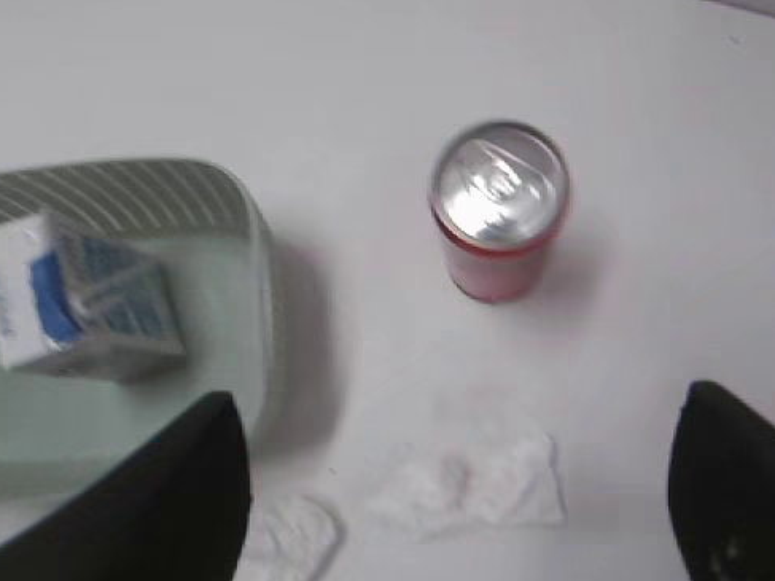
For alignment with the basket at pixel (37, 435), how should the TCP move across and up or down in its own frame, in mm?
left by 228 millimetres and down by 180 millimetres
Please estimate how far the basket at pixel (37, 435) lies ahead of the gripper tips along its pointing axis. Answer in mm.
266 millimetres
